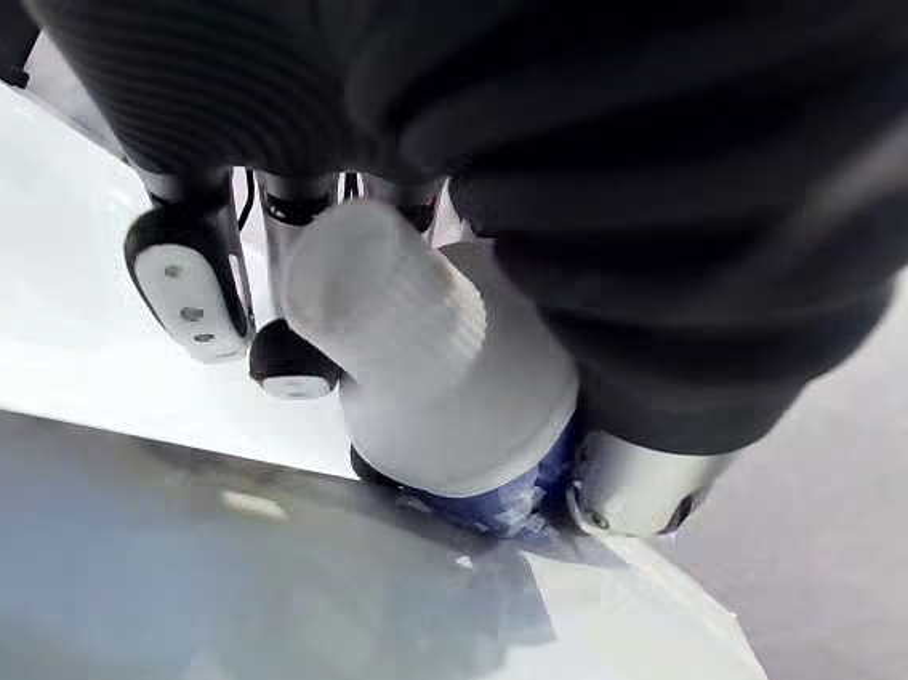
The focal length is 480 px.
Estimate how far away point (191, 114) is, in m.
0.068
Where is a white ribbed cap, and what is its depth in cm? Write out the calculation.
Location: (372, 296)
Edges: (305, 233), (461, 380)
Size in pixels = √((461 - 305)² + (380 - 233)²) = 214 px
Actual size ≈ 3.6 cm
Distance = focal length × actual size / size in pixels = 480 × 3.6 / 214 = 8.1 cm
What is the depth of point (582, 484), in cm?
11.4
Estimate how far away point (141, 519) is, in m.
0.060
